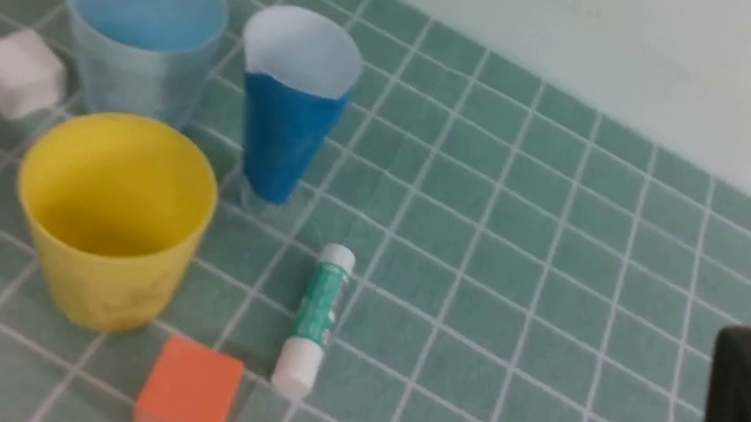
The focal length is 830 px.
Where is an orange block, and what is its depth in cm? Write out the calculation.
Position in the image: (183, 407)
Endpoints: (146, 383), (228, 414)
Span in pixels = sqrt((228 - 146)**2 + (414 - 383)**2) = 88 px
Physical span ~ 3.7 cm
Depth = focal length * physical span / span in pixels = 830 * 3.7 / 88 = 34.9 cm
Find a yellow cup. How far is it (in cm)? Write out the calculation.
Position in the image: (118, 193)
Endpoints: (94, 115), (157, 313)
Span in pixels = sqrt((157 - 94)**2 + (313 - 115)**2) = 208 px
Physical span ~ 9.6 cm
Depth = focal length * physical span / span in pixels = 830 * 9.6 / 208 = 38.3 cm
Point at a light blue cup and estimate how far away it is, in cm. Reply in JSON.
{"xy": [148, 14], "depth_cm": 47.7}
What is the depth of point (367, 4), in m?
0.617
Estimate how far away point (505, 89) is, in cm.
61.4
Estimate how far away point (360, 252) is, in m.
0.480
